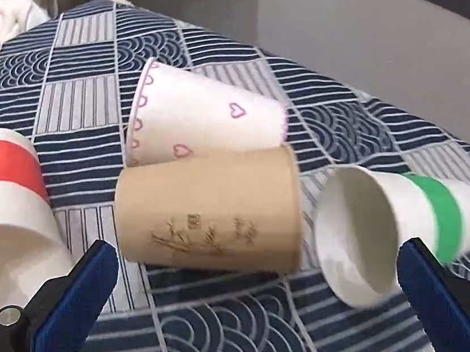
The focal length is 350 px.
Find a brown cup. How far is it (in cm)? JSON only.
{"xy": [218, 212], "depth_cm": 15.0}
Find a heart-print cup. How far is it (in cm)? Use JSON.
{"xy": [186, 114], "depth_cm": 19.0}
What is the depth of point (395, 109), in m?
0.322
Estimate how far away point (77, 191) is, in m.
0.207
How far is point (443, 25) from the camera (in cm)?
72.1
